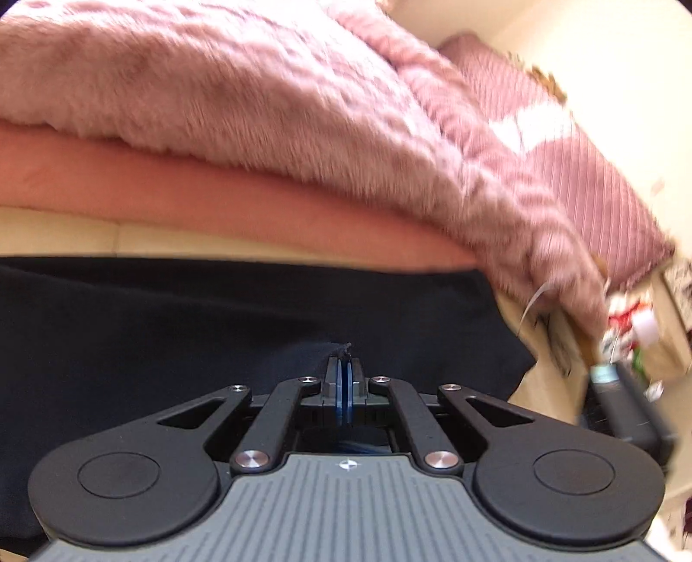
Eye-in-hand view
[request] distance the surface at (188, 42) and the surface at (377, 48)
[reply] 46.7 inches
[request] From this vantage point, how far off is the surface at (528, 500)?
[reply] 1.7 inches
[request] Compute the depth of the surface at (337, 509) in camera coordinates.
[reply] 1.8 inches
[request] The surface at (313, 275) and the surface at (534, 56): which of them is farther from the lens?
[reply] the surface at (534, 56)
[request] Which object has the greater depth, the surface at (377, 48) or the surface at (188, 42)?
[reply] the surface at (377, 48)
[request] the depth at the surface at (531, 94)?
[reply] 51.7 inches
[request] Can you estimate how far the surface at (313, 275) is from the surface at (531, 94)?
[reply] 70.8 inches
